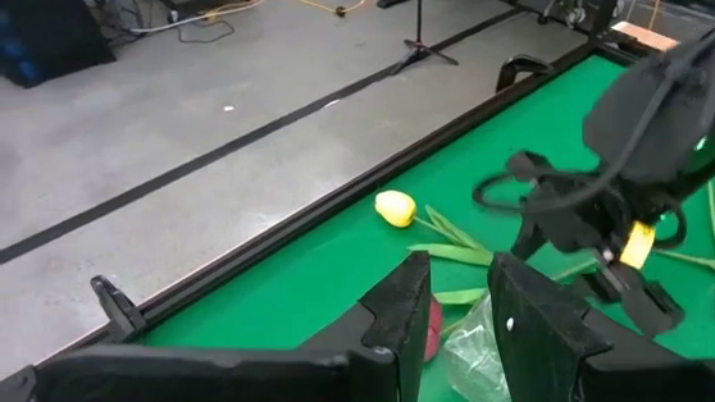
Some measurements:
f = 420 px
[request] Is the yellow tulip at x=395, y=206 on the gripper's right or left side?
[reply] left
[request] What's the remaining forward stroke to the yellow tulip at x=395, y=206?
[reply] roughly 32 cm
